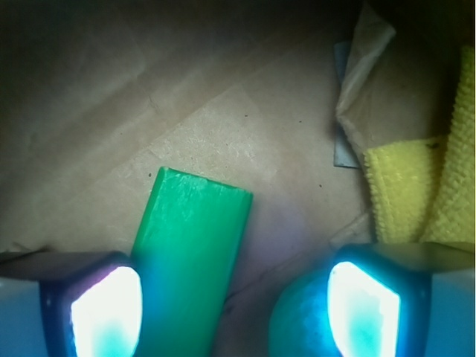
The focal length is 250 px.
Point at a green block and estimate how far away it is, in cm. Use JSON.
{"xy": [190, 253], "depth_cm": 7.1}
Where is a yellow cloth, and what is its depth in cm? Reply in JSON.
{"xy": [424, 186], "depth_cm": 7.5}
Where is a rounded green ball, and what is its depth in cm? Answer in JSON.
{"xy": [302, 327], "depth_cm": 7.3}
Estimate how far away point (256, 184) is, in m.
0.085
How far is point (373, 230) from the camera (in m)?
0.082
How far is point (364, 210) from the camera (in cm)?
8.3
